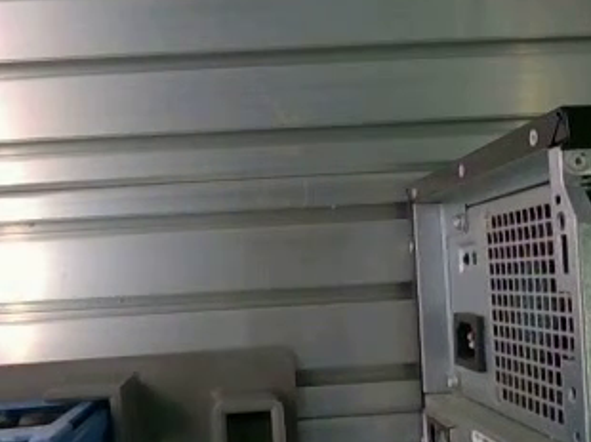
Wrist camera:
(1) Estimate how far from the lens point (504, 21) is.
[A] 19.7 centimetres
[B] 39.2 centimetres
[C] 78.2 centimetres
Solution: B
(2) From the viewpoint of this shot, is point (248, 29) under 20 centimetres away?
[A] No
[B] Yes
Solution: A
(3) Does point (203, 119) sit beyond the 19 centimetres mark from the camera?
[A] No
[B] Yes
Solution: B
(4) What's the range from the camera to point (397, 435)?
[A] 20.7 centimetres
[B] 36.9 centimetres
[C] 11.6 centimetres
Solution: B
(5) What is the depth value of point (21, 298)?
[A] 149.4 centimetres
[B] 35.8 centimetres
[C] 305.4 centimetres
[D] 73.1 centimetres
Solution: B
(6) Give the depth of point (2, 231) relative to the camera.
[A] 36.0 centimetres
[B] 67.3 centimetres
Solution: A
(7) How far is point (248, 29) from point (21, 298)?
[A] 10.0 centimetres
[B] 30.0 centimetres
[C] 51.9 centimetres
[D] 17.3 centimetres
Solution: D
